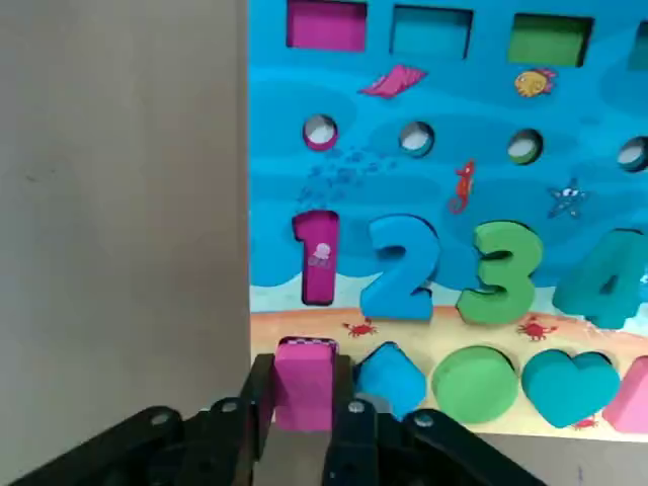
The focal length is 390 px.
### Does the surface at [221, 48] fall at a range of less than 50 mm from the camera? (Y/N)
N.

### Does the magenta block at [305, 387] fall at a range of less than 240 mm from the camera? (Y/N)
Y.

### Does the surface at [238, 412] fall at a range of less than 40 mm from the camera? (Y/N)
N.

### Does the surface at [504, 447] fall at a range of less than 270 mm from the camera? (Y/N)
Y.

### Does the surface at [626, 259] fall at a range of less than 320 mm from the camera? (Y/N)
Y.

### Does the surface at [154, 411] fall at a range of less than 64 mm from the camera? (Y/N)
N.

